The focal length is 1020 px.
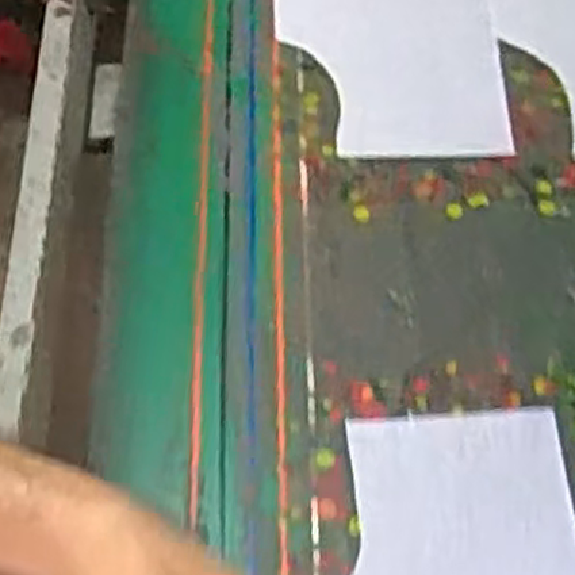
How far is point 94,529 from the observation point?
0.35m

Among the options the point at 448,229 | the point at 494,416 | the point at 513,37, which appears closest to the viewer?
the point at 494,416

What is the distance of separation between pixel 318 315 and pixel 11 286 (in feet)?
0.61

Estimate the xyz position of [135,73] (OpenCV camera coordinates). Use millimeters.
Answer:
(-104, -146, 722)

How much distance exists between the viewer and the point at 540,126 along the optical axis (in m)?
0.67

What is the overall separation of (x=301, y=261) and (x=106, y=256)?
196mm

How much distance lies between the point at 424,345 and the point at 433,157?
0.472 ft

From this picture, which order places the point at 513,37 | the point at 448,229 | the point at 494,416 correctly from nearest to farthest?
the point at 494,416 → the point at 448,229 → the point at 513,37

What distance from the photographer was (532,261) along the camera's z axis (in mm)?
604

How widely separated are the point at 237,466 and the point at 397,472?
8.5 centimetres

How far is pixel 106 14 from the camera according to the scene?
72.9cm

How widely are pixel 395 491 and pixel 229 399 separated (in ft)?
0.36

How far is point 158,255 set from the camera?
740 mm

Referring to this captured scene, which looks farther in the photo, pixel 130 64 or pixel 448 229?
pixel 130 64

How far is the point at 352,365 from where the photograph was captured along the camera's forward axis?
0.57m

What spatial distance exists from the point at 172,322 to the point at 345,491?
0.26 meters

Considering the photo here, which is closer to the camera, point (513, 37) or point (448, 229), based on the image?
point (448, 229)

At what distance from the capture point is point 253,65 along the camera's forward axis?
0.71 m

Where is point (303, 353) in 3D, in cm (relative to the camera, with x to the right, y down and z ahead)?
(0.9, 3.8, 57.4)

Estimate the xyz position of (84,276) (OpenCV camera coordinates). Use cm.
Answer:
(-14.8, -0.7, 75.6)

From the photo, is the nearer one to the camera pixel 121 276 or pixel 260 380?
pixel 260 380

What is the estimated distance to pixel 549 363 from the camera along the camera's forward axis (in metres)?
0.56

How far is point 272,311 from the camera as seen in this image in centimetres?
59.4
